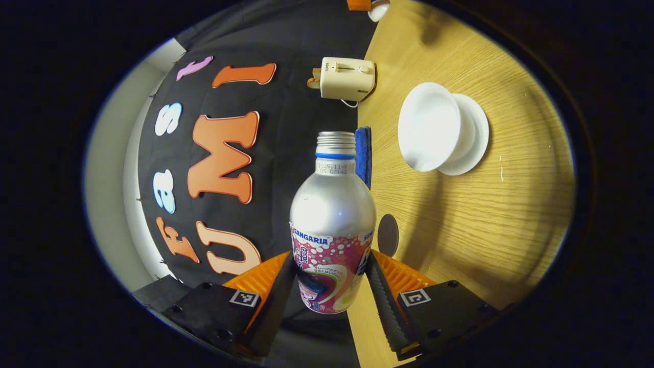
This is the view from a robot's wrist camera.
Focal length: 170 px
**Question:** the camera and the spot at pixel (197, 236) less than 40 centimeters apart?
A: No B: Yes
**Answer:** A

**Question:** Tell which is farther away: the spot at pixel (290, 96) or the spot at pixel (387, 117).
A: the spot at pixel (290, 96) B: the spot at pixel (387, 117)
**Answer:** A

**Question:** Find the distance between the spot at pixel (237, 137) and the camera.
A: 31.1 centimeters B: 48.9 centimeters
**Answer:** B

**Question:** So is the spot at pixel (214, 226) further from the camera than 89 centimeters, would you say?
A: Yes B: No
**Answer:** B

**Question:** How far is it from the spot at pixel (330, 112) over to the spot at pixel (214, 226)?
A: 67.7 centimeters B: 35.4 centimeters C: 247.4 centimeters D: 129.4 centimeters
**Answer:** A

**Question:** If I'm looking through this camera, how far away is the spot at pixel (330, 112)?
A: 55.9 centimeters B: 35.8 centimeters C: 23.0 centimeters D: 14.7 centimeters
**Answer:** A

